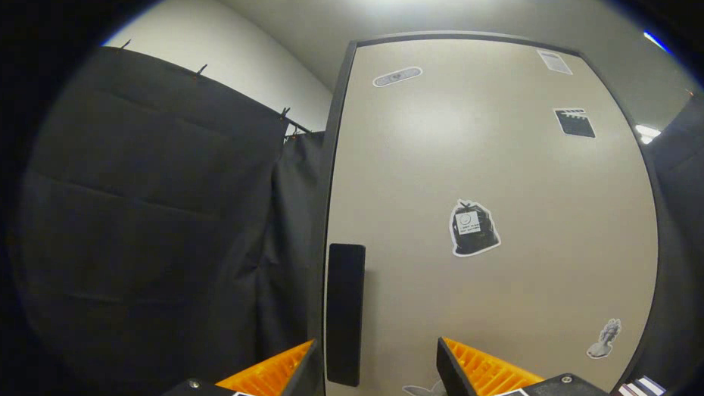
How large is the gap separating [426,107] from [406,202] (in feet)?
0.404

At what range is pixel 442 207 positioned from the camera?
0.197 meters

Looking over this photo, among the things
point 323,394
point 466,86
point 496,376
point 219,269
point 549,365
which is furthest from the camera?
point 219,269

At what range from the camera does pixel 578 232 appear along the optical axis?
0.136 metres

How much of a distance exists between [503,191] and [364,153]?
0.141 metres

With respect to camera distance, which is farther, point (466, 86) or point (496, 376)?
point (466, 86)

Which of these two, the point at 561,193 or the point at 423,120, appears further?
the point at 423,120

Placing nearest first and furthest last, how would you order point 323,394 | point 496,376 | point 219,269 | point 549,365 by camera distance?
1. point 496,376
2. point 549,365
3. point 323,394
4. point 219,269

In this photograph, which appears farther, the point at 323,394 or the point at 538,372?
the point at 323,394

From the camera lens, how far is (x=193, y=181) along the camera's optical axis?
0.618 m

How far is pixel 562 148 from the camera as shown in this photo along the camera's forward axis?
16.2cm

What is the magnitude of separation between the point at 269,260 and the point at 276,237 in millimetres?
99

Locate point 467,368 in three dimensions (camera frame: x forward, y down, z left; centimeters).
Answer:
(8.7, 10.2, -6.0)

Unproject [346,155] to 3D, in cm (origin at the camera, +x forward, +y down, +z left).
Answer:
(25.5, -5.1, 0.7)

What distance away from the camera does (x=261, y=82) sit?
6.397 ft

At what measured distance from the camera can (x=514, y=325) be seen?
13.6cm

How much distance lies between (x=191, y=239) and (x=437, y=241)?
65.4cm

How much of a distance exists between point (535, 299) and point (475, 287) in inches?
2.25

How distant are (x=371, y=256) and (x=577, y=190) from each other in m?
0.207

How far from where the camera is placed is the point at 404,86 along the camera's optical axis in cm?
25.9

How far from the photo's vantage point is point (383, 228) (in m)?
0.212

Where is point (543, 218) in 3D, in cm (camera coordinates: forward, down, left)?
(15.5, 1.3, -15.9)

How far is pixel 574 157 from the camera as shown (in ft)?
0.507
